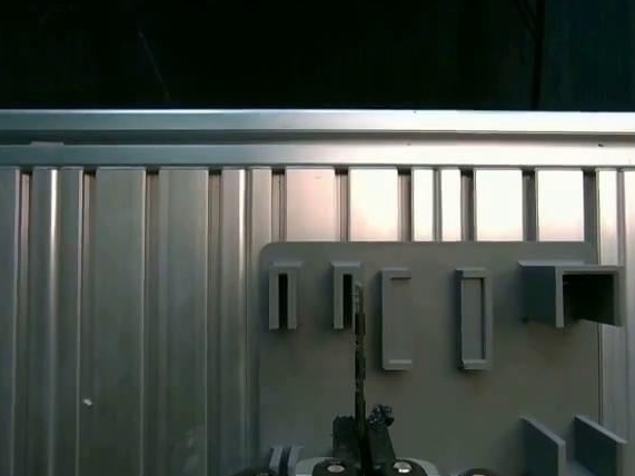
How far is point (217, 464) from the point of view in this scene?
10.50 inches

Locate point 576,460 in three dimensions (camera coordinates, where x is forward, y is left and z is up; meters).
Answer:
(0.252, -0.155, -0.133)

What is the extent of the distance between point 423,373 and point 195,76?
1021 mm

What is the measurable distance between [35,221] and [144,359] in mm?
110

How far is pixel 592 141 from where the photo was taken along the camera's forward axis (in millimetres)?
276

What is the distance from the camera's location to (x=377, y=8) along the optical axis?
1096 mm

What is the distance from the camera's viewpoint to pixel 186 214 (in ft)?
0.907

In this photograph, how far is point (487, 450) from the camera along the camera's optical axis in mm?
259

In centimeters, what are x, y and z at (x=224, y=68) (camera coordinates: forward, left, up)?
(109.0, 22.8, 41.4)

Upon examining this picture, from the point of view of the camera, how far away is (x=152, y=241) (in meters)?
0.276

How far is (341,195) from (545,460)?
19.1 cm

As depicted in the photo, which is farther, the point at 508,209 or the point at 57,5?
the point at 57,5

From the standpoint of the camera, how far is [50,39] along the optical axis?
3.604 ft

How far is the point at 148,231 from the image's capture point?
277 millimetres

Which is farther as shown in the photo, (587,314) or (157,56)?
(157,56)

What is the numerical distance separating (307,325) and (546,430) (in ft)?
0.484

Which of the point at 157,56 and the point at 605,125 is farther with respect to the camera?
the point at 157,56

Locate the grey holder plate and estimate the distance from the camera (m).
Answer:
(310, 389), 0.263 m
